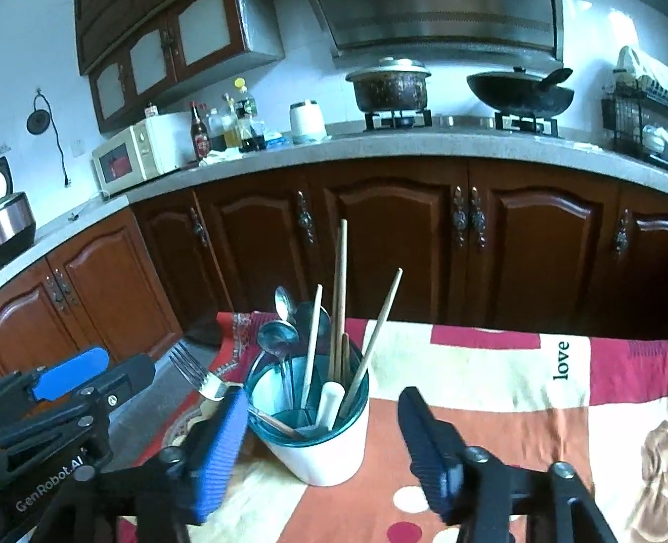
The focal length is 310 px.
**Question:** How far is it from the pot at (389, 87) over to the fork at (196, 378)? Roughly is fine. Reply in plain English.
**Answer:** roughly 823 millimeters

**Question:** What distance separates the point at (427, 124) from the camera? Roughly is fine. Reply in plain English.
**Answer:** The camera is 859 millimeters from the point at (427, 124).

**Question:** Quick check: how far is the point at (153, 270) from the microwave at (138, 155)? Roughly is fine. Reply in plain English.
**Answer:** That's roughly 535 millimeters.

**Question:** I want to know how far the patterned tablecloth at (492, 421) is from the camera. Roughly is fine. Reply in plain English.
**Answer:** About 317 millimeters.

